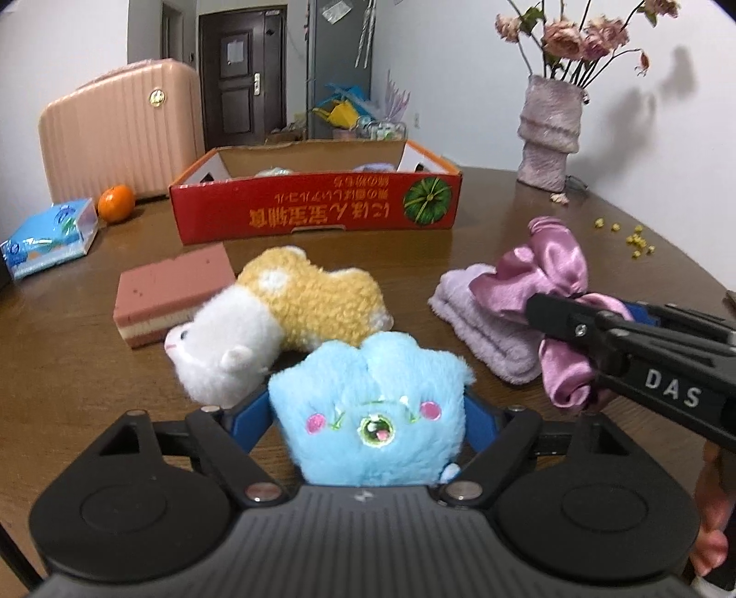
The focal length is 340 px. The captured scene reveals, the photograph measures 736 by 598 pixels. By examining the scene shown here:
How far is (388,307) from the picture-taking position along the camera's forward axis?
0.896ft

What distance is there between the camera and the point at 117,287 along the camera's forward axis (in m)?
0.284

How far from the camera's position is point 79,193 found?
0.424m

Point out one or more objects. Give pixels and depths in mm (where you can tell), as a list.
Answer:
- pink layered sponge block [170,289]: 228 mm
- blue plush [368,405]: 120 mm
- pink suitcase [119,134]: 397 mm
- white-and-tan plush animal [276,313]: 194 mm
- table [68,368]
- red cardboard box [317,208]: 359 mm

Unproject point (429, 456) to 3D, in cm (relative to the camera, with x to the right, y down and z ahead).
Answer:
(2.3, 5.4, 11.5)

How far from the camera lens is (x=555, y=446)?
0.279 feet

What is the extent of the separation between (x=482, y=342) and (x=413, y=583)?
0.639 feet

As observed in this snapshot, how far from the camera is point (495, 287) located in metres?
0.183

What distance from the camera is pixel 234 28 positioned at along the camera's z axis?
10.296 feet

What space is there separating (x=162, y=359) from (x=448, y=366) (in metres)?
0.197

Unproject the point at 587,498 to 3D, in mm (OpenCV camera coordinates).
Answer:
(43, 37, 49)

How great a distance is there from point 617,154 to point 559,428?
2.750 ft

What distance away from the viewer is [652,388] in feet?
0.283

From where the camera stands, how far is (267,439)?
17.4cm

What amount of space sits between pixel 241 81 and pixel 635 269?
15.869 feet

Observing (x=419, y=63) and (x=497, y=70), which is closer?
(x=497, y=70)

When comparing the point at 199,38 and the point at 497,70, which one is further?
the point at 199,38

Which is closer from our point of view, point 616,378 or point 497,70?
point 616,378
